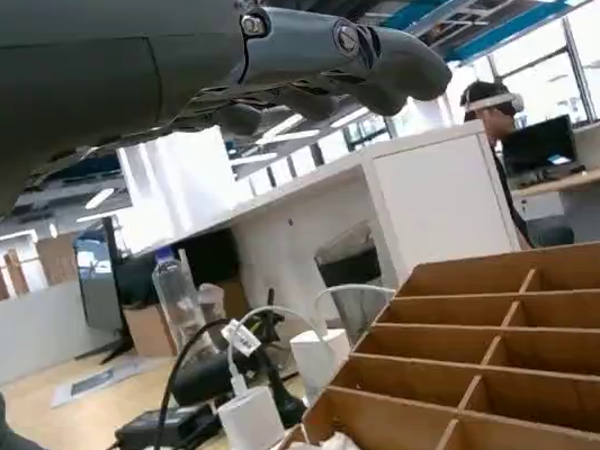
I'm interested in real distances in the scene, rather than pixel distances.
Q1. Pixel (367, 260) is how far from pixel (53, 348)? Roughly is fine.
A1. 1.1 metres

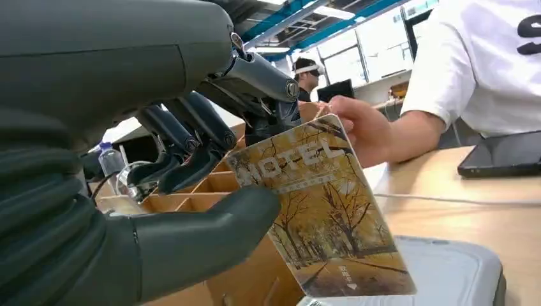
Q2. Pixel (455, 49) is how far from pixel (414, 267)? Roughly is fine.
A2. 0.5 metres

